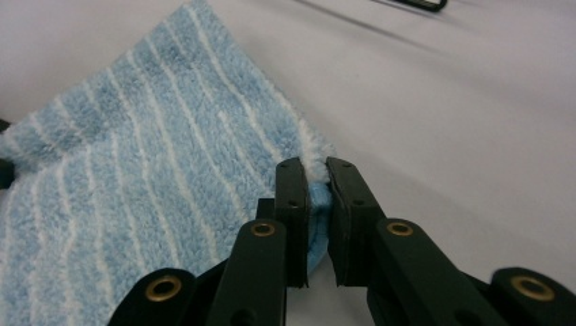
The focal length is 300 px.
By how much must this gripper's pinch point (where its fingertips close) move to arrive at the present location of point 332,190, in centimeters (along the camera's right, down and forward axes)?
(0.4, 0.2, -2.7)

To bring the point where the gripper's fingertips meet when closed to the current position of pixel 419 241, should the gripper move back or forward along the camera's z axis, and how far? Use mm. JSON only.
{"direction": "back", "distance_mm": 50}

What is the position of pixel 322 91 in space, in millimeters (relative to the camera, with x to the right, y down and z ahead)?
(18, -37, 154)

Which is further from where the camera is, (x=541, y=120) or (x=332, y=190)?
(x=541, y=120)

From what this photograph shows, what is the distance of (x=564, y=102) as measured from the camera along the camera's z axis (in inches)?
4.79

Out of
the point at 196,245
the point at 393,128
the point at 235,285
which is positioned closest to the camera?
the point at 235,285

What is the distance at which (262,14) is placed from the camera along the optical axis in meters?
0.20

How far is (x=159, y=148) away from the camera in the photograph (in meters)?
0.15

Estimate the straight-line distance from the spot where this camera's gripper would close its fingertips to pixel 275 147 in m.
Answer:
0.02

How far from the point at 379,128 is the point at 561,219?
0.07m

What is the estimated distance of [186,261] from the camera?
0.10 m

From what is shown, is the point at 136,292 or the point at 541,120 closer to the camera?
the point at 136,292

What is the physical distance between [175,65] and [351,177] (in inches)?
5.04

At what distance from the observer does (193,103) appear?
154mm

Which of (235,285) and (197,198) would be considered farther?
(197,198)

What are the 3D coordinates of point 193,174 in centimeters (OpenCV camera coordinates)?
(-4.1, 0.5, 12.9)

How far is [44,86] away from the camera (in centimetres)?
21.8

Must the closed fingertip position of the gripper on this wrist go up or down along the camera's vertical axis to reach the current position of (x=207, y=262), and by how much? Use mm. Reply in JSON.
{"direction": "down", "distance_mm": 28}

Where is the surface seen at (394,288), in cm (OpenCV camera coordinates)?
(2.0, 2.4, 5.6)

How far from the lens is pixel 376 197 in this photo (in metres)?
0.12

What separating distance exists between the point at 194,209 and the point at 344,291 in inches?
2.54

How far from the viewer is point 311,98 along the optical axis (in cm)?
15.3

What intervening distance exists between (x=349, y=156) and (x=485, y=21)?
0.10 meters

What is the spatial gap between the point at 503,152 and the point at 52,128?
208 millimetres

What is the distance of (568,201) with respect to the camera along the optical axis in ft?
0.34

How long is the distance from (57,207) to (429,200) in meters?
0.17

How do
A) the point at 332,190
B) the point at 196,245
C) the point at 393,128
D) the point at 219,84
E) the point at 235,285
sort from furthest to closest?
the point at 219,84 > the point at 393,128 > the point at 196,245 > the point at 332,190 > the point at 235,285
